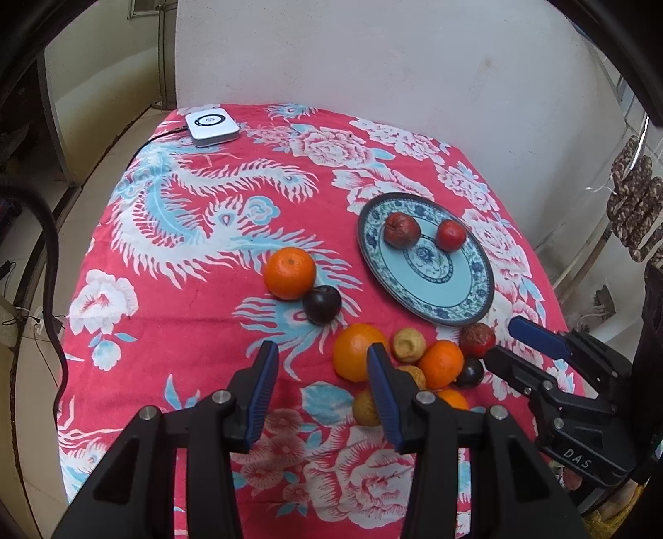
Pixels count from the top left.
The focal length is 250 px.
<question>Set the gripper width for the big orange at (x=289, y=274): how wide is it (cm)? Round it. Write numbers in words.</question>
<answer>Three centimetres.</answer>
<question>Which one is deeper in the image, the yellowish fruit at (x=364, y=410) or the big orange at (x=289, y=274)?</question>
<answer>The big orange.</answer>
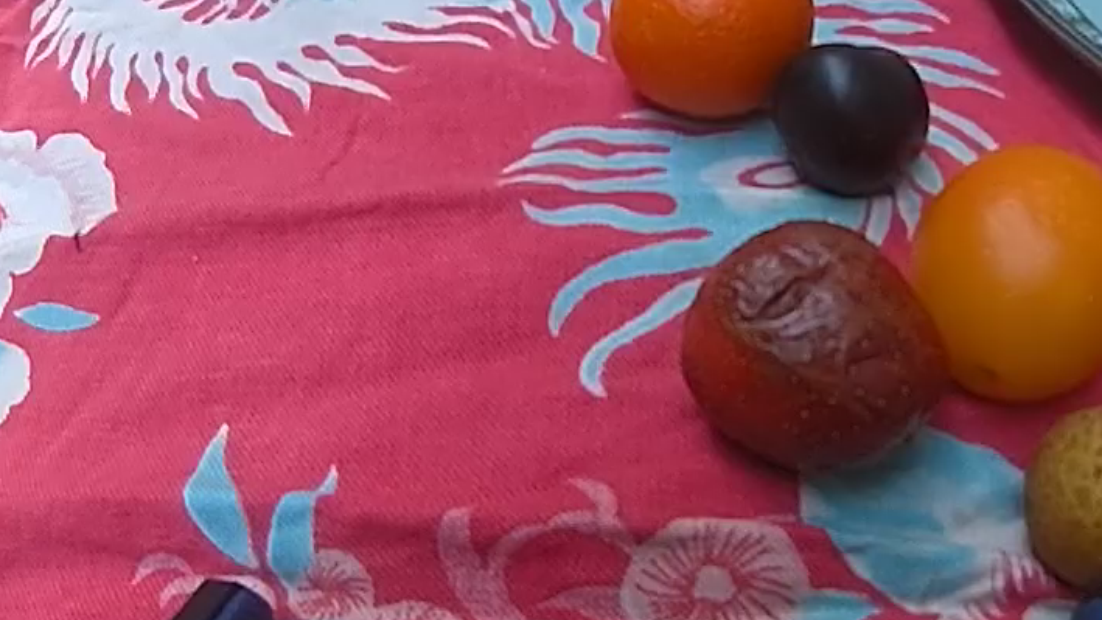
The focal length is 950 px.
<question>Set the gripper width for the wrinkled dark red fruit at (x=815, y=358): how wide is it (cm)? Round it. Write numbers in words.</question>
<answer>Three centimetres.</answer>
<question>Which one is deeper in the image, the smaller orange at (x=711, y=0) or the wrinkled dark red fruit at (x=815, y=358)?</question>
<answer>The smaller orange.</answer>
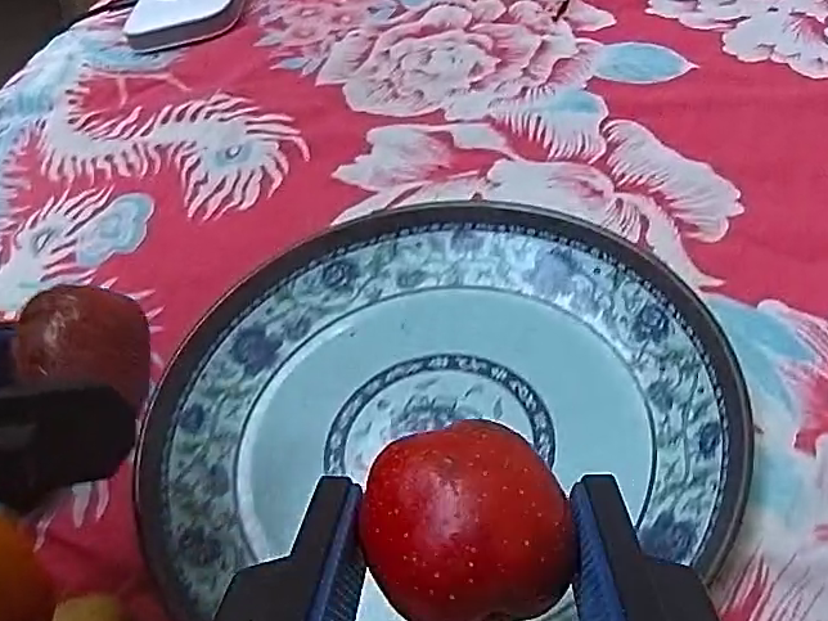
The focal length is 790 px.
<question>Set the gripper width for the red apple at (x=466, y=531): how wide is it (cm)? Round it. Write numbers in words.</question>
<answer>Three centimetres.</answer>
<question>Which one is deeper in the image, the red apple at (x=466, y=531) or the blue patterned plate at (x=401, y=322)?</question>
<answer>The blue patterned plate.</answer>
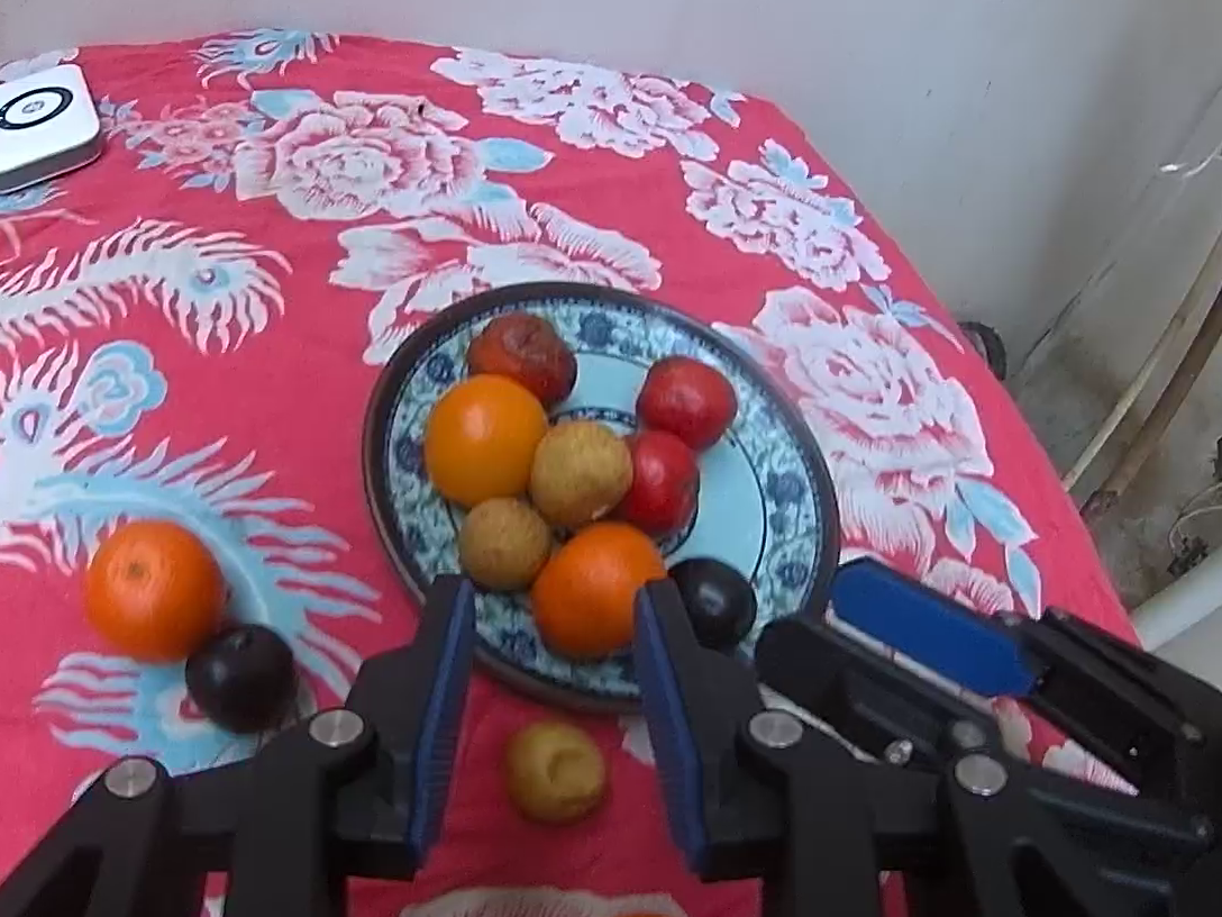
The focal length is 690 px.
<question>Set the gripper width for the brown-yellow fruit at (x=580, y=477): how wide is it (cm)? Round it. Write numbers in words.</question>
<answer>Three centimetres.</answer>
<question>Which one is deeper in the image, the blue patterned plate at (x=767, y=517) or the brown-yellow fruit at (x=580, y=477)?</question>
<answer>The blue patterned plate.</answer>
